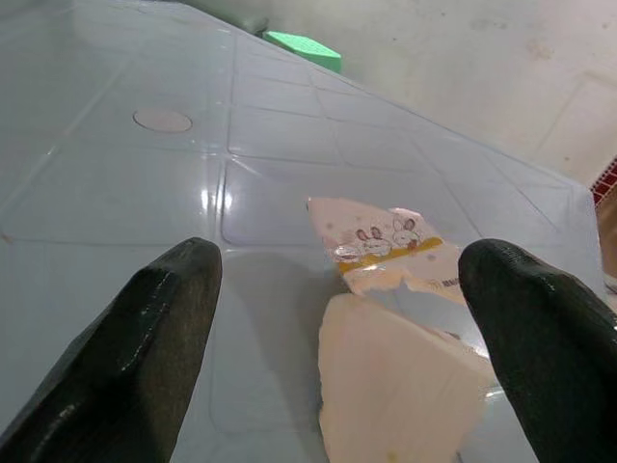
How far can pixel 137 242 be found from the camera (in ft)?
0.678

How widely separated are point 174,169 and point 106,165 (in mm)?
43

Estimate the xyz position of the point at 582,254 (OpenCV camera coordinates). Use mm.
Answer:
(258, 25, 364)

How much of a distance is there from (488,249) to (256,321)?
0.121m

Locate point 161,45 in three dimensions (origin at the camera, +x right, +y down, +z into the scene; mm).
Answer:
(-189, -235, 506)

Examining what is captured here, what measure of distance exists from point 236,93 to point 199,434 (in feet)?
1.231

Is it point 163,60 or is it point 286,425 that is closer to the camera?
point 286,425

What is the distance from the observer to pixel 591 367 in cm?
6.3

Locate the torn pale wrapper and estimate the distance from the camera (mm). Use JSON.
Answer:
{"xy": [384, 273], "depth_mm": 189}

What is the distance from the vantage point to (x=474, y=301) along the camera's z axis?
9.6 centimetres

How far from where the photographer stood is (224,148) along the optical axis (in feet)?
1.062

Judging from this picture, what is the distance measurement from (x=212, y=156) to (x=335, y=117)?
0.211 meters

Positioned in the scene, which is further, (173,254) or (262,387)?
(262,387)

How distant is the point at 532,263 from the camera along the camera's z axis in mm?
81

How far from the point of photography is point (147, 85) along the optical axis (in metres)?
0.385

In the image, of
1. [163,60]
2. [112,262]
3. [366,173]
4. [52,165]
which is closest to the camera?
[112,262]

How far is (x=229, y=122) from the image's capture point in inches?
14.43

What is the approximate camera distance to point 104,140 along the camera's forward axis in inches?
11.05
